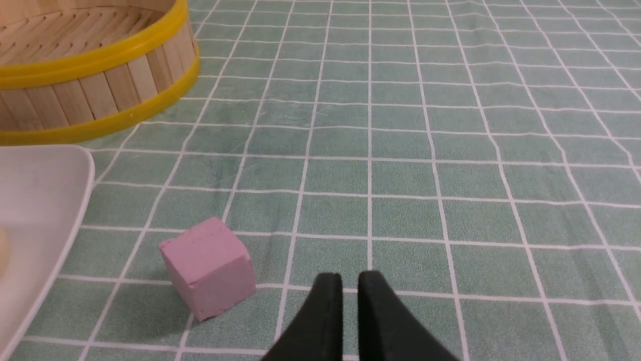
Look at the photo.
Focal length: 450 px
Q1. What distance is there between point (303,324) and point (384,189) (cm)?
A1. About 25.0 cm.

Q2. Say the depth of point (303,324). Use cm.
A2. Point (303,324) sits about 8.8 cm away.

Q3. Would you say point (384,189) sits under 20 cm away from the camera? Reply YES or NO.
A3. NO

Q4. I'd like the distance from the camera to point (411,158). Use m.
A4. 0.359 m or so.

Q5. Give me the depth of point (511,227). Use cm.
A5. Looks like 30.4 cm.

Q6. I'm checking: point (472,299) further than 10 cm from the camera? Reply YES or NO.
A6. YES

